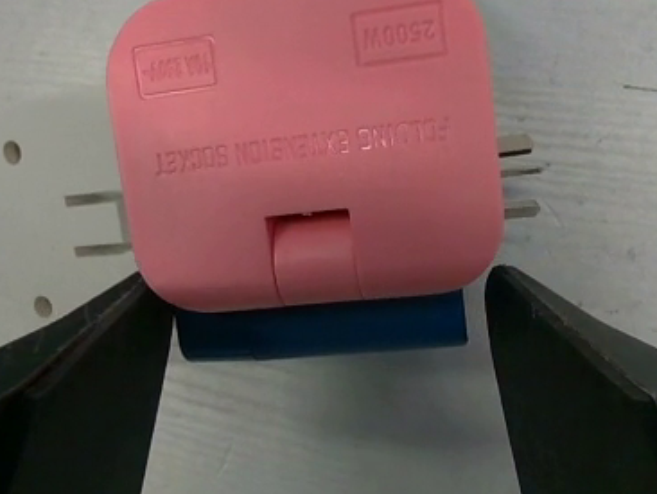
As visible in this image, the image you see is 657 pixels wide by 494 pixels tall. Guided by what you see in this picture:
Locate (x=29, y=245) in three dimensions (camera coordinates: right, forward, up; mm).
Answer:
(-91, 216, 1)

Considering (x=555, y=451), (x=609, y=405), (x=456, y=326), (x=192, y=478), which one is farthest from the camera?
(x=192, y=478)

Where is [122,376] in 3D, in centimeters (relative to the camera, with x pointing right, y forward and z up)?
(-3.4, 11.7, -2.1)

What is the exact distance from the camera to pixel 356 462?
0.196 m

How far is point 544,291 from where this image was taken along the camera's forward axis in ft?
0.415

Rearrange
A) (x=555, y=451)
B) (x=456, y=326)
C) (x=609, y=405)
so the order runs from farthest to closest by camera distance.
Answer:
(x=456, y=326)
(x=555, y=451)
(x=609, y=405)

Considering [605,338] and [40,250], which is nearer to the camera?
[605,338]

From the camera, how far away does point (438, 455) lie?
0.628ft

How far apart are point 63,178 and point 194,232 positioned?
4.40 inches

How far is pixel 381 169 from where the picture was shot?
0.362ft

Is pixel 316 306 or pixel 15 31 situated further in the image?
pixel 15 31

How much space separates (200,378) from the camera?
20.5cm

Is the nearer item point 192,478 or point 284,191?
point 284,191

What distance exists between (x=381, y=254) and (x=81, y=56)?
143mm

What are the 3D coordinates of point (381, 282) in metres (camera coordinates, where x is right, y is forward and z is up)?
(0.009, 0.116, -0.006)

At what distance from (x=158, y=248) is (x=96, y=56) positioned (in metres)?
0.114

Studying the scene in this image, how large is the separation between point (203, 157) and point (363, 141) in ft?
0.088

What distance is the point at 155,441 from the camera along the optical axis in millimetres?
207

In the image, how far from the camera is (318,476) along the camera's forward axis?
198 mm

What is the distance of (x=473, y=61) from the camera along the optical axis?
10.7 cm

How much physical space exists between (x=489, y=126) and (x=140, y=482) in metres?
0.087

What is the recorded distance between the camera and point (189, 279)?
0.402 ft
